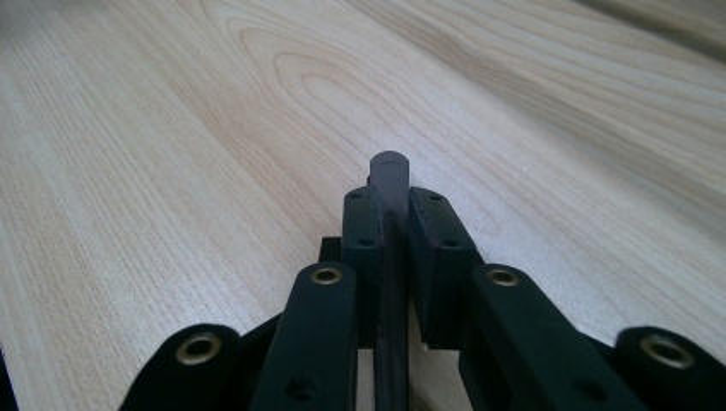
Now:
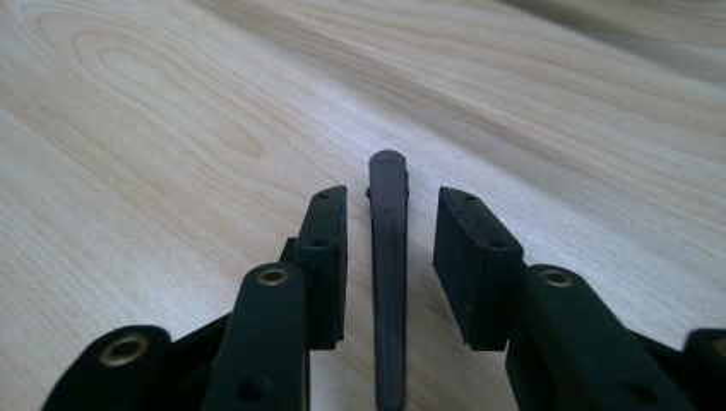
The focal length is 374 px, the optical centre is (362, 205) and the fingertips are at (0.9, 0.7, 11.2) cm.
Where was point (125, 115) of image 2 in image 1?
[325, 149]
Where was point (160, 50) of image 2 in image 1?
[369, 85]
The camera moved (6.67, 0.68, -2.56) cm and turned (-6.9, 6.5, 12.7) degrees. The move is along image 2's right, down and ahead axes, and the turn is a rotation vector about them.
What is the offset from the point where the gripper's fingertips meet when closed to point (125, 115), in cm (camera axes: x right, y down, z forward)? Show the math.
Match in image 1: (325, 149)
Lens distortion: small
Corrected for the turn = (325, 149) rotated by (6.9, -6.5, -12.7) degrees = (263, 115)
Shift in x = 263 - 125 = 138 px
Pixels from centre = 263 - 362 = -99 px
Depth = (focal length × move right - pixels from centre × move ahead) / shift = (374 × 6.67 - (-99) × (-2.56)) / 138 = (2494.58 - 253.44) / 138 = 2241.14 / 138 = 16.2 cm
Right of the camera = (x - centre x) × depth / focal length = (125 - 362) × 16.2 / 374 = -10.3 cm
Down from the camera = (y - centre y) × depth / focal length = (115 - 205) × 16.2 / 374 = -3.9 cm
Offset = (right, down, depth) - fingertips = (-10.3, -3.9, 16.2) - (0.9, 0.7, 11.2) = (-11.2, -4.6, 5.0) cm
If I closed now, would that point be between the fingertips? no
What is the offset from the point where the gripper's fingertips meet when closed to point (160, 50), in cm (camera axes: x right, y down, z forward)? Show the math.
Match in image 1: (369, 85)
Lens distortion: small
Corrected for the turn = (369, 85) rotated by (6.9, -6.5, -12.7) degrees = (293, 38)
Shift in x = 293 - 160 = 133 px
Pixels from centre = 293 - 362 = -69 px
Depth = (focal length × move right - pixels from centre × move ahead) / shift = (374 × 6.67 - (-69) × (-2.56)) / 133 = (2494.58 - 176.64) / 133 = 2317.94 / 133 = 17.4 cm
Right of the camera = (x - centre x) × depth / focal length = (160 - 362) × 17.4 / 374 = -9.4 cm
Down from the camera = (y - centre y) × depth / focal length = (50 - 205) × 17.4 / 374 = -7.2 cm
Offset = (right, down, depth) - fingertips = (-9.4, -7.2, 17.4) - (0.9, 0.7, 11.2) = (-10.3, -7.9, 6.2) cm
If I closed now, would that point be between the fingertips? no
